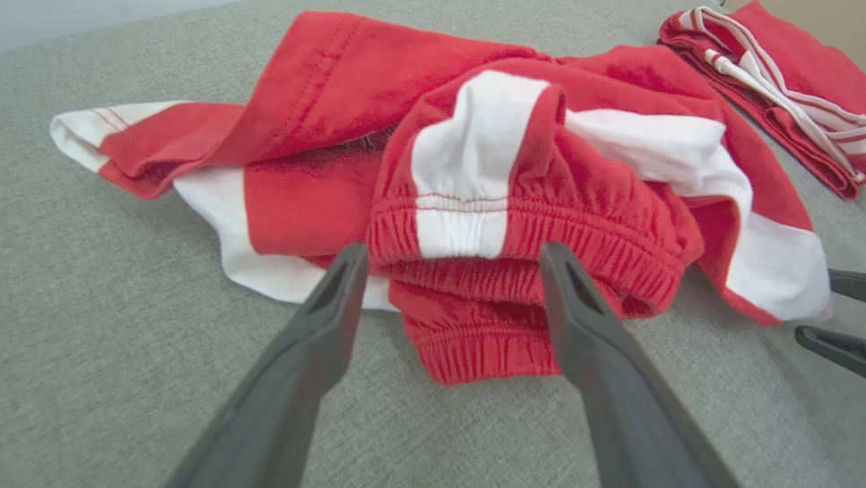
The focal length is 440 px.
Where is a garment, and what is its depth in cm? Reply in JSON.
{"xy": [453, 150], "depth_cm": 10.7}
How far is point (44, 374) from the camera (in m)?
0.13
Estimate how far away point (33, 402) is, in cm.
12.2
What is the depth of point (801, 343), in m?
0.18
